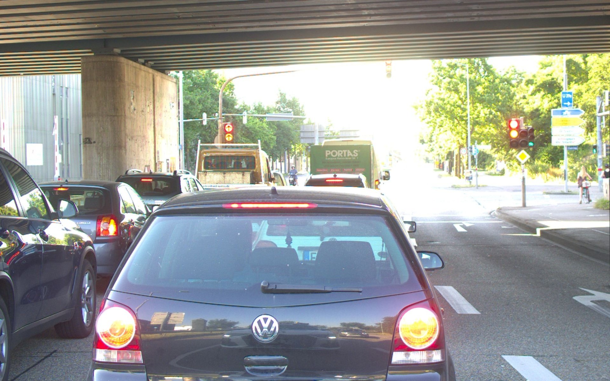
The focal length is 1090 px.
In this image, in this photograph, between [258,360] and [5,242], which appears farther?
[5,242]

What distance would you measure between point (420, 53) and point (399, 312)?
98.3ft

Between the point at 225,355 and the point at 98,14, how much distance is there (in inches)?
811

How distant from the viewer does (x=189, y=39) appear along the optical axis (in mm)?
30494

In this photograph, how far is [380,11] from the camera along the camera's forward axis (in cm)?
2448

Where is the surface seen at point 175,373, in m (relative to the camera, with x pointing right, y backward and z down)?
(-0.52, -4.40, 0.75)

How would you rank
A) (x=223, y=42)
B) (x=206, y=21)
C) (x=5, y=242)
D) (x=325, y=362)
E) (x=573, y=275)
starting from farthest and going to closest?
1. (x=223, y=42)
2. (x=206, y=21)
3. (x=573, y=275)
4. (x=5, y=242)
5. (x=325, y=362)

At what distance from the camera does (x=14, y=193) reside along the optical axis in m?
8.14

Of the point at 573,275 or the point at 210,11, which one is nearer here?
the point at 573,275

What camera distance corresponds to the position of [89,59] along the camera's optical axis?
34369mm

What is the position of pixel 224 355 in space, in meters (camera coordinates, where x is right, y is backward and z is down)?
(-0.31, -4.34, 0.67)

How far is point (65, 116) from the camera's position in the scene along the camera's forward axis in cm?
7470

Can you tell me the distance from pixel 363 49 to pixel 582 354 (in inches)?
937

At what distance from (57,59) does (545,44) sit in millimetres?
14742

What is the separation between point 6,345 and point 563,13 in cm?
2040

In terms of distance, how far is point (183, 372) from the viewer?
4.39m

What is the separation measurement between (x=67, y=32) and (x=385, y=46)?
383 inches

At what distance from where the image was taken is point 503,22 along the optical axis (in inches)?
1123

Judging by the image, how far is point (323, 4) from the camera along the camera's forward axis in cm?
2309

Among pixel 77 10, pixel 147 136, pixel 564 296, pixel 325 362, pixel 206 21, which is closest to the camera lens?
pixel 325 362

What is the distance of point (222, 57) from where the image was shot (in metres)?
34.3

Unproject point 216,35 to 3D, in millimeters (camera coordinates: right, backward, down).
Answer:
(-2392, -30264, -4169)

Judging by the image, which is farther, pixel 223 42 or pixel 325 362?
pixel 223 42
